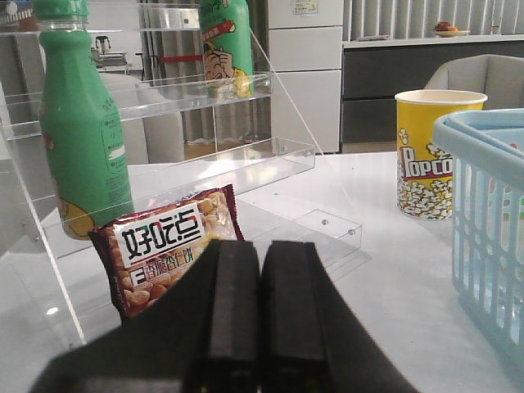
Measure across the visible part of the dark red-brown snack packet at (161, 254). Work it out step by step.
Physical size ≈ 13.2 cm
Opposite edges: (107, 273), (238, 228)
Size in the image = √((238 - 107)² + (273 - 228)²) = 139 px
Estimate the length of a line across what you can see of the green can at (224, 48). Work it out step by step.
Physical size ≈ 6.2 cm
Opposite edges: (204, 50), (250, 46)
Size in the image = √((250 - 204)² + (50 - 46)²) = 46 px
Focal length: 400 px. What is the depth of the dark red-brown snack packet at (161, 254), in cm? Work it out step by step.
Distance from the camera = focal length × physical size / size in the image = 400 × 13.2 / 139 = 38.0 cm
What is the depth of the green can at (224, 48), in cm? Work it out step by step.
Distance from the camera = focal length × physical size / size in the image = 400 × 6.2 / 46 = 53.9 cm
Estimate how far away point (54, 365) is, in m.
0.06
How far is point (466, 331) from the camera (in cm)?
38.1
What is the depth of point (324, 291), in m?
0.09
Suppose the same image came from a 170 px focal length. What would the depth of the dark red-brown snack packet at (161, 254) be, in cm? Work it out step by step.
Distance from the camera = focal length × physical size / size in the image = 170 × 13.2 / 139 = 16.1 cm
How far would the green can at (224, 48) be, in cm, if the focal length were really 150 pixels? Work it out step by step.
Distance from the camera = focal length × physical size / size in the image = 150 × 6.2 / 46 = 20.2 cm
